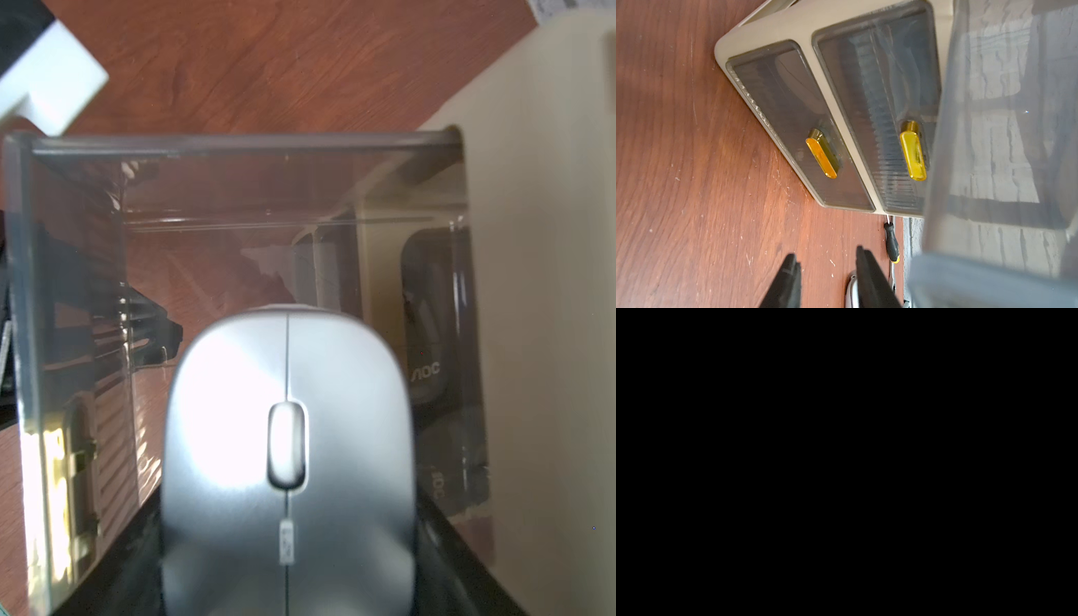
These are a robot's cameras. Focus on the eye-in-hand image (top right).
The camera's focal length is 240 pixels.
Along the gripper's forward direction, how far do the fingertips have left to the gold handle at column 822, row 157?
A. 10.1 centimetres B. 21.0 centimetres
A
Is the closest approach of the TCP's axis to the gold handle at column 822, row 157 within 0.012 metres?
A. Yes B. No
B
